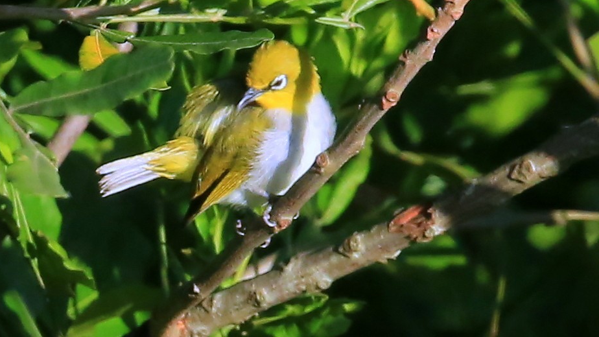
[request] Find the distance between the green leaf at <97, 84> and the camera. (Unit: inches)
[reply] 21.3
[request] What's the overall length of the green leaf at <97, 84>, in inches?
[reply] 2.5
